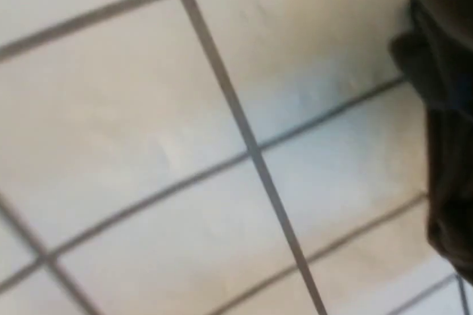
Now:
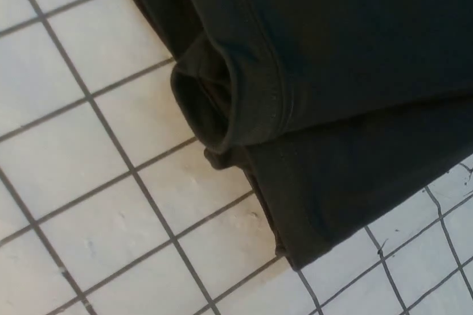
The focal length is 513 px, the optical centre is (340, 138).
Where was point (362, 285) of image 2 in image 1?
out of view
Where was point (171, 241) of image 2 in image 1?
out of view
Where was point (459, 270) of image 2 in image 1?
out of view
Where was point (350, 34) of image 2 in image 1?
out of view
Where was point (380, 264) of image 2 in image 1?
out of view
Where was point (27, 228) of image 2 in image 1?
out of view
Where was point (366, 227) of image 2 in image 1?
out of view
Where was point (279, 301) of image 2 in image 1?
out of view
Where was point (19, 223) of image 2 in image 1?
out of view
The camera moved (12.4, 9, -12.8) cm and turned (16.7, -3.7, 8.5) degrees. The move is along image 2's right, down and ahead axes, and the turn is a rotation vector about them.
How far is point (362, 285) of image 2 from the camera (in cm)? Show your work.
Match in image 1: out of view, so can't triangulate
Depth ≈ 30.9 cm
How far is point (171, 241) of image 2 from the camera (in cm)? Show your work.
Match in image 1: out of view, so can't triangulate
Depth ≈ 25.9 cm
